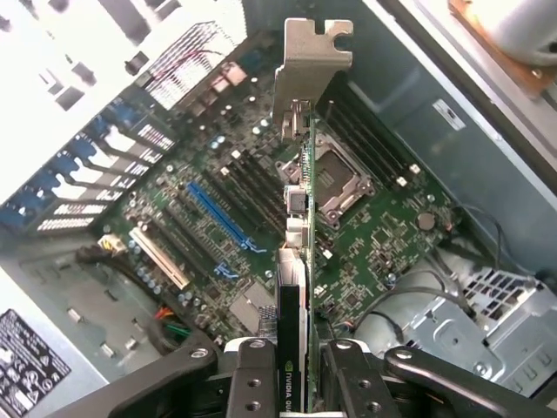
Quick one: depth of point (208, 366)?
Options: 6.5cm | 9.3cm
9.3cm
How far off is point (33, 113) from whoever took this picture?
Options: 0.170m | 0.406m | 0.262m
0.406m
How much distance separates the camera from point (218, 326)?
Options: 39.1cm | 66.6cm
39.1cm
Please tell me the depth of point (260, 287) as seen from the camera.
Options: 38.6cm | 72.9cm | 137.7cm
38.6cm
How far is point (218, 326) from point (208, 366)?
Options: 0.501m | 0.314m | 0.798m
0.314m
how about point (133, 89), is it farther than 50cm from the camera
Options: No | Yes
No
